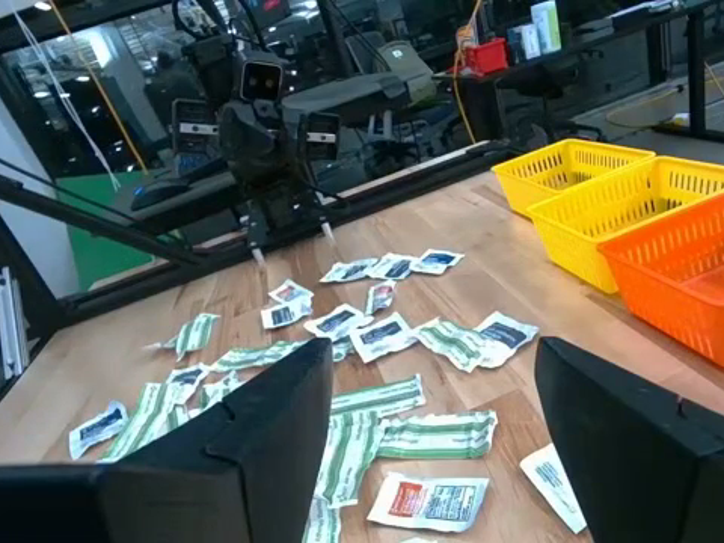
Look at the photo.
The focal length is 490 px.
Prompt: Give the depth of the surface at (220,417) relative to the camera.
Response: 2.8 in

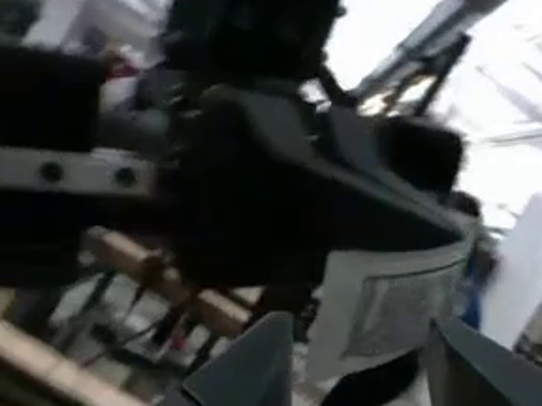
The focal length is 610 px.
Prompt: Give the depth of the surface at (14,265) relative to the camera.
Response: 6.5 in

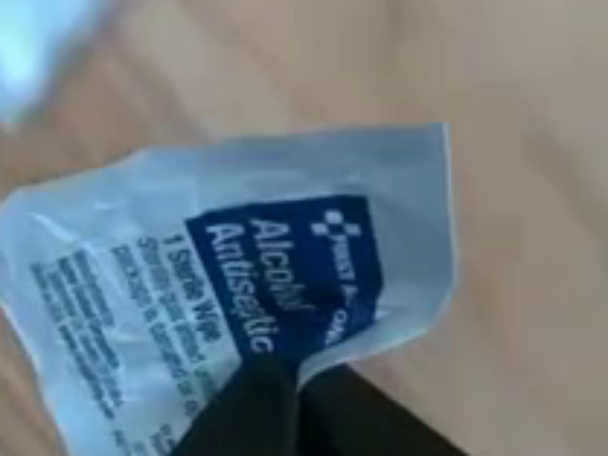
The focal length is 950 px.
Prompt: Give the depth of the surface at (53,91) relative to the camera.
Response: 5.6 in

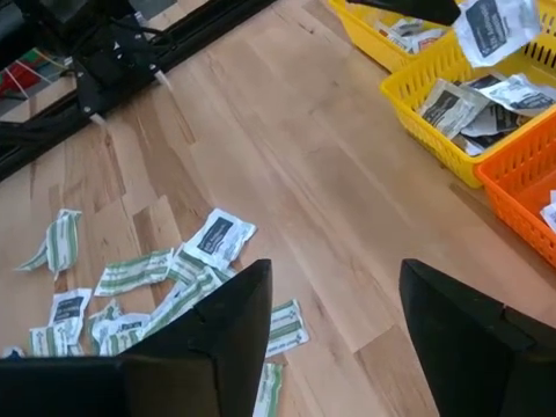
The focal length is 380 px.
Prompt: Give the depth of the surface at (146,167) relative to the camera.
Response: 18.1 in

